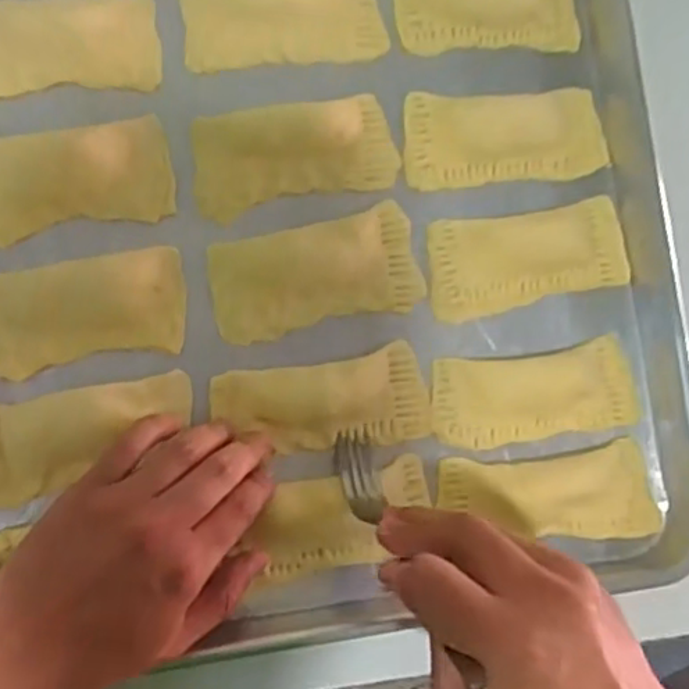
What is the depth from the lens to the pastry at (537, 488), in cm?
44.6
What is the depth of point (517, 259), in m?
0.466
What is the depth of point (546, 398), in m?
0.456
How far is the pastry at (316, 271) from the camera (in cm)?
43.8
